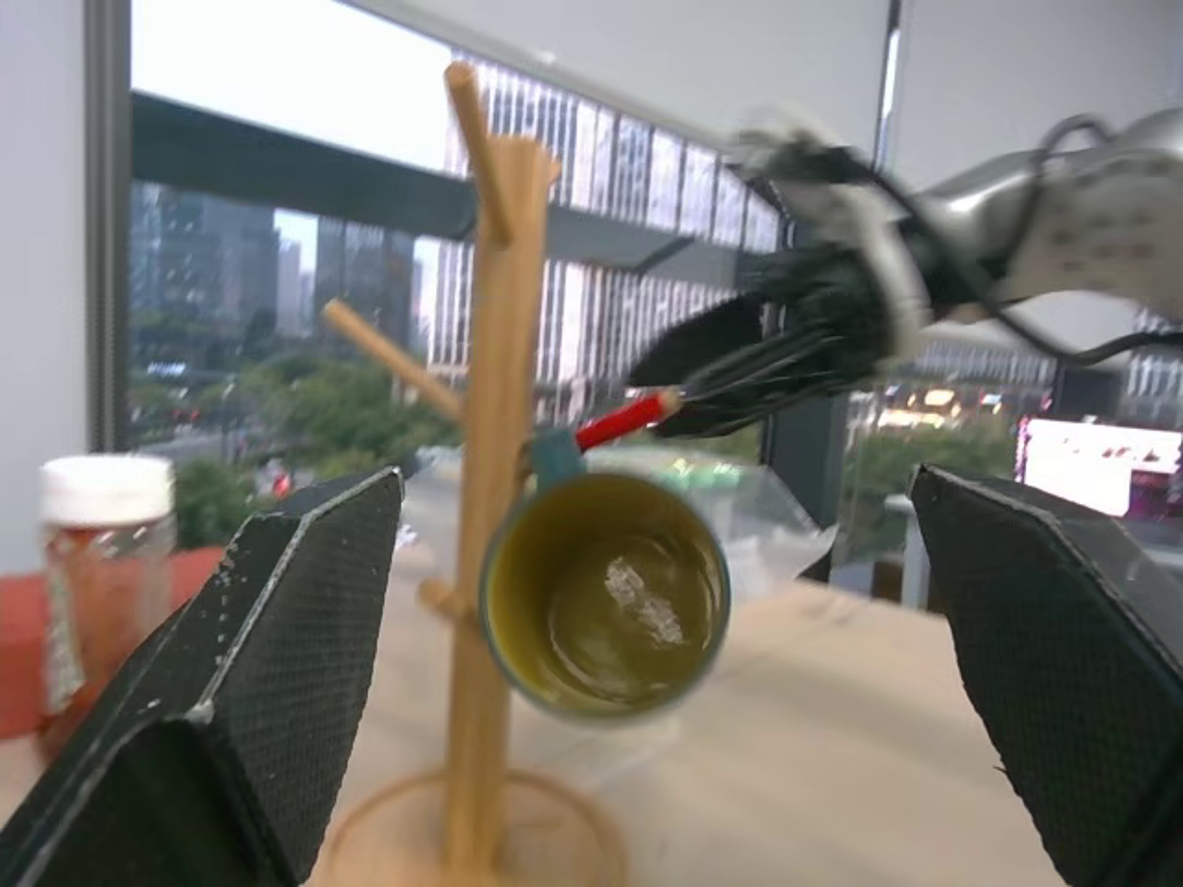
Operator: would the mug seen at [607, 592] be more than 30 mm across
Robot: Yes
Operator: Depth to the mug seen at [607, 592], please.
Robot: I'd estimate 26.7 cm.
